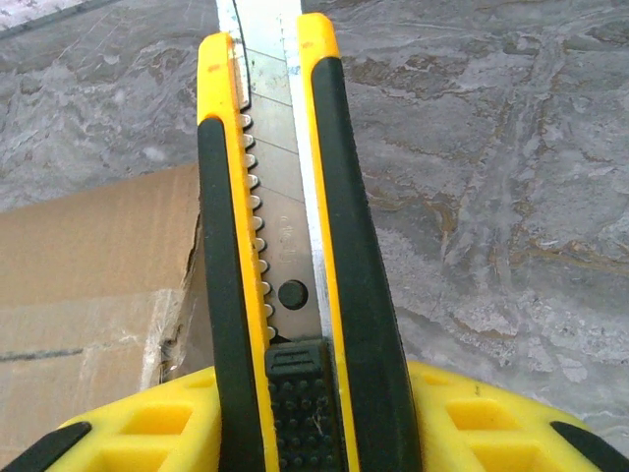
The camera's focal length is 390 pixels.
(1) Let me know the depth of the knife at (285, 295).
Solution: Approx. 74 mm
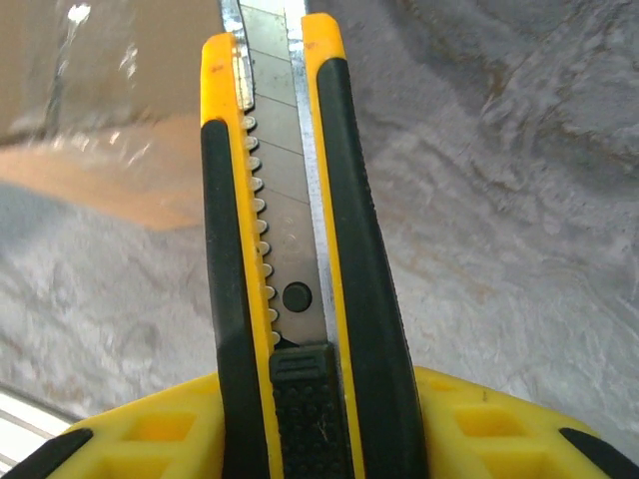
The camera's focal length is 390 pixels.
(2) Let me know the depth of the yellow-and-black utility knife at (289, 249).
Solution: Approx. 75 mm
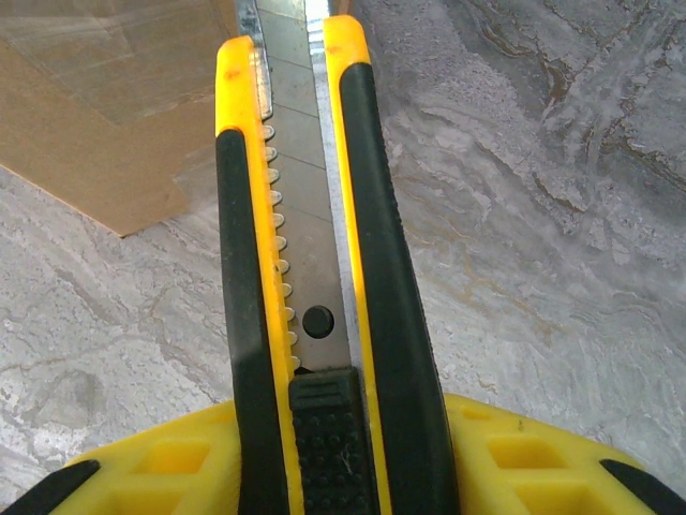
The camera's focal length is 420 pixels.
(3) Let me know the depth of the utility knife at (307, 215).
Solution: Approx. 76 mm
